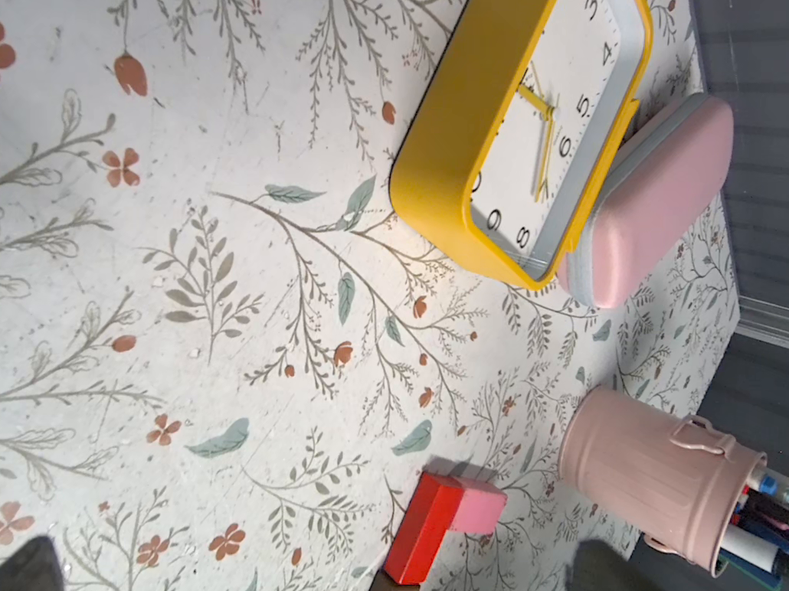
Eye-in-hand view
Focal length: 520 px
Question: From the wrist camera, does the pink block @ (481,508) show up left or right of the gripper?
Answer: From what I can see, right.

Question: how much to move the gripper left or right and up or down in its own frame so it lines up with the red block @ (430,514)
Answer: The alignment correction needed for the red block @ (430,514) in the gripper's own frame is 0.065m right and 0.166m down.

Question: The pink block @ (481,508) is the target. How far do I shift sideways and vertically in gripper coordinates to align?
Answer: To line the gripper up with the pink block @ (481,508) in its own frame, it should move 0.105m right and 0.190m down.

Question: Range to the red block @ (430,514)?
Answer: The camera is 0.302m from the red block @ (430,514).

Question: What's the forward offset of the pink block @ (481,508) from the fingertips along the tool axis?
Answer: Approx. 0.171m.

